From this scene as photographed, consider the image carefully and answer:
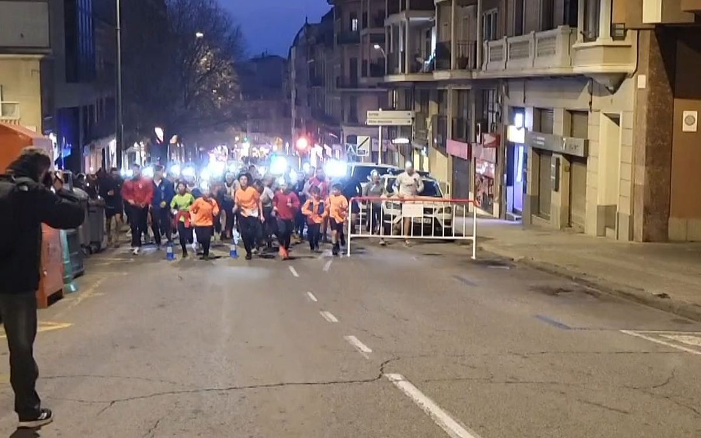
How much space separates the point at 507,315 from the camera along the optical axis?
14023mm

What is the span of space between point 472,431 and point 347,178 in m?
25.2

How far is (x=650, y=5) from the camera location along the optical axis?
22312 mm

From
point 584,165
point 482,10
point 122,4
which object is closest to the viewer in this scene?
point 584,165

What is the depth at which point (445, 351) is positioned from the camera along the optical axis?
11.0 metres

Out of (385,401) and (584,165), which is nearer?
(385,401)

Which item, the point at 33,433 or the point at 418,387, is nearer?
the point at 33,433

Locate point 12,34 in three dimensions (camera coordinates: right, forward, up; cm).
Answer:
(-1083, 3353, 592)

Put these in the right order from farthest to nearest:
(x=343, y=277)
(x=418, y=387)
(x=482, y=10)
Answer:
(x=482, y=10) → (x=343, y=277) → (x=418, y=387)

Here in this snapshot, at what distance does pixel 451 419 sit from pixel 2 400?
12.1ft

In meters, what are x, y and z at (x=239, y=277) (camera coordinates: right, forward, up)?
(-1.98, 18.58, -1.04)

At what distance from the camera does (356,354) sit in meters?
10.7

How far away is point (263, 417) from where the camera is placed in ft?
26.3

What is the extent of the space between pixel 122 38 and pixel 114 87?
2.97 m

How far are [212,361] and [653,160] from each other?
15.6 m

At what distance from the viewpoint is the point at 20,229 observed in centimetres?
746

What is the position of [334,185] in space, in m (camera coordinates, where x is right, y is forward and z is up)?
(-0.38, 24.81, 0.80)

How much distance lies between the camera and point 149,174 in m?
27.0

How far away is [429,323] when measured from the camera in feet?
43.0

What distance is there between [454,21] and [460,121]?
4123mm

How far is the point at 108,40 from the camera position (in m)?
59.0

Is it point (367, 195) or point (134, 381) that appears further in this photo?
point (367, 195)

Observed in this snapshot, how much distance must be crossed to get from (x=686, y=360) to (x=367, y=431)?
15.2ft
